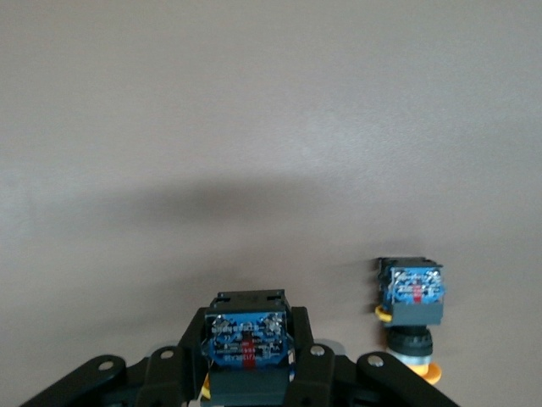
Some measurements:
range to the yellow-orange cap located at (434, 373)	210mm.
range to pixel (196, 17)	219mm.
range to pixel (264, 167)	227mm.
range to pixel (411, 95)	220mm.
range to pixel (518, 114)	220mm.
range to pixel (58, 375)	244mm.
